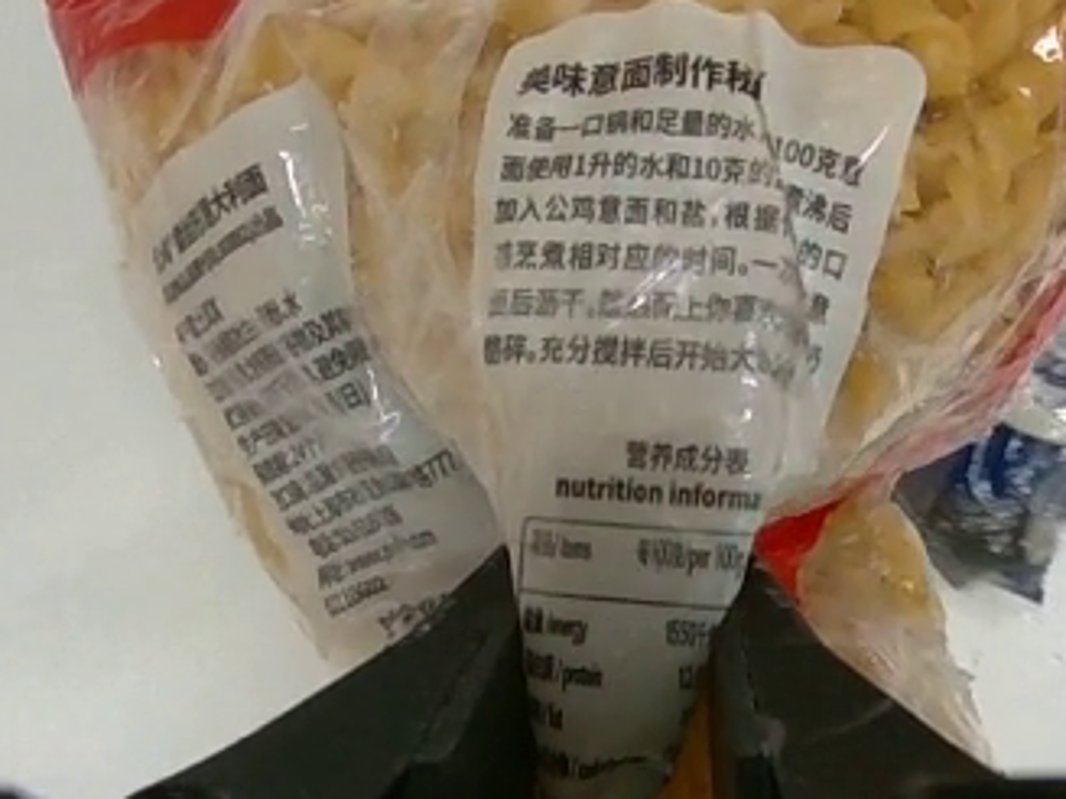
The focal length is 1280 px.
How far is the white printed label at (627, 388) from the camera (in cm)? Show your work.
True size ≈ 6.9 cm
Edges: (536, 729), (728, 14)
Size in pixels = √((728 - 536)² + (729 - 14)²) = 740 px
Depth = focal length × true size / size in pixels = 1280 × 6.9 / 740 = 11.9 cm
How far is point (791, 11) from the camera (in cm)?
12.5
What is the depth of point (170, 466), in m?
0.320
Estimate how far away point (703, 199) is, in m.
0.115
